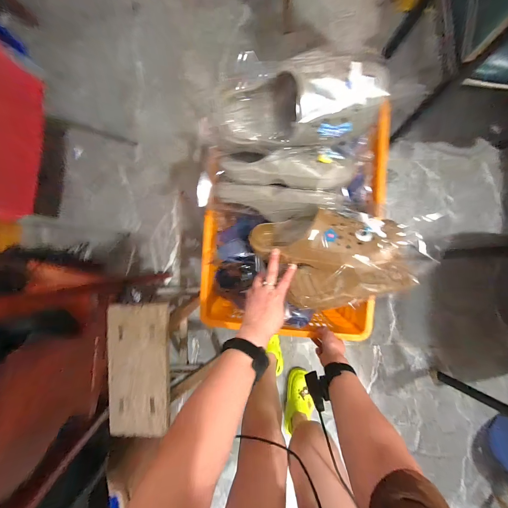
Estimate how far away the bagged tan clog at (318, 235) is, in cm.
47.1
